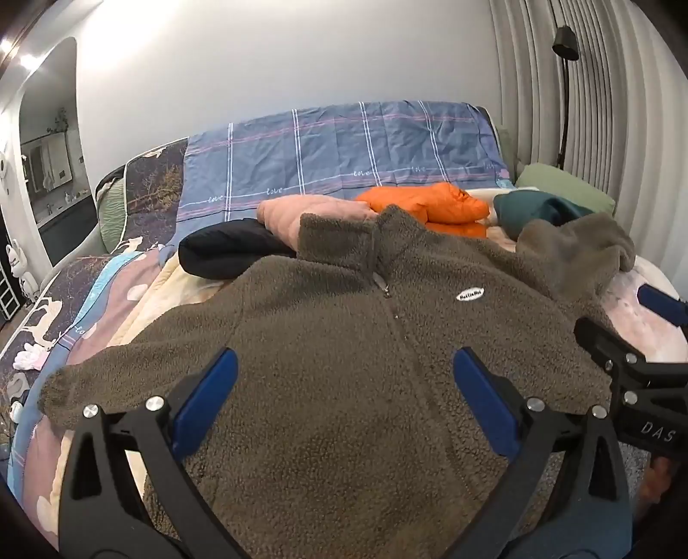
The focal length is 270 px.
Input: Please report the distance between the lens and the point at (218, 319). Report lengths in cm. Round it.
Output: I'd say 34 centimetres.
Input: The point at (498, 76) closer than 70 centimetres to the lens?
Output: Nope.
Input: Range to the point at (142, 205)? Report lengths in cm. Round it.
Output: It's about 100 centimetres away.
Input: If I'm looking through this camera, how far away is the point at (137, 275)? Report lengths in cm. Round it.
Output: It's about 60 centimetres away.
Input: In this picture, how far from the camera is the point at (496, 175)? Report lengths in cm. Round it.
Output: Approximately 103 centimetres.
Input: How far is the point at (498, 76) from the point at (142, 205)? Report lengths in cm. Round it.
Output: 212 centimetres
